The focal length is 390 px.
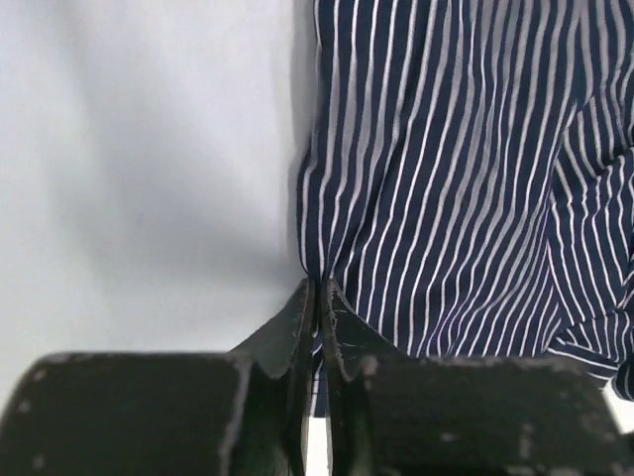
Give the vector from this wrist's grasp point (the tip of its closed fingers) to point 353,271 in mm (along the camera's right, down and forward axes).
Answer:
(15, -6, 4)

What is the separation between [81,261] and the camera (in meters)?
0.131

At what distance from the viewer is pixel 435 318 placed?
0.167 m

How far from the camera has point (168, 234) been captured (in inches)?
5.37

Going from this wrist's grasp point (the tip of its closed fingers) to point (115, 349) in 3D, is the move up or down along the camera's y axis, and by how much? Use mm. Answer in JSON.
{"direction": "down", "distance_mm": 23}

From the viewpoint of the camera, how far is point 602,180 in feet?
0.548

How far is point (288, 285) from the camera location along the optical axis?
0.507 feet

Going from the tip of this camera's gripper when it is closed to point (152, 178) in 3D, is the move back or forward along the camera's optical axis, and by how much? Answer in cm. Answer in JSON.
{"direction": "back", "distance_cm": 2.0}

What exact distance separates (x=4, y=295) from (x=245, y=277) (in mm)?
79

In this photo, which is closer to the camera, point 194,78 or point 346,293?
point 194,78

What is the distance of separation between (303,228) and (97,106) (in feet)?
0.255

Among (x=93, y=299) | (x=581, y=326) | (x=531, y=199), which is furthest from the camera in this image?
(x=581, y=326)

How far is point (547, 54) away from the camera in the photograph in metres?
0.149

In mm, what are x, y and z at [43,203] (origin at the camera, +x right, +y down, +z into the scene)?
(-89, -12, 123)

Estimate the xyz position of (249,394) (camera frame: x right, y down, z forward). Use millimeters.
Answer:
(-7, 15, 38)

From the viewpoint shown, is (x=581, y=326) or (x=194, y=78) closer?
(x=194, y=78)

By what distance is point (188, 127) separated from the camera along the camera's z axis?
0.420ft

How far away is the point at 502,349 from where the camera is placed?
0.188 metres

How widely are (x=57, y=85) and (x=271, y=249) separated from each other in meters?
0.085

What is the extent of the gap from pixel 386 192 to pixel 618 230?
118 millimetres

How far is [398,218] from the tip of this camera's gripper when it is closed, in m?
0.042

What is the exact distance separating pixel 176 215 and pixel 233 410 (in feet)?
0.370

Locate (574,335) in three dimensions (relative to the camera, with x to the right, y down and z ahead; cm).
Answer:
(12.9, 4.8, 19.4)

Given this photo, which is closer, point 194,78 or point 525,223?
point 194,78

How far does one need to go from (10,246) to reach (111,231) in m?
0.030

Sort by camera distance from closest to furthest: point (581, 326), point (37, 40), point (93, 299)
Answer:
point (37, 40), point (93, 299), point (581, 326)

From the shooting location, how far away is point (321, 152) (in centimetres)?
14.0
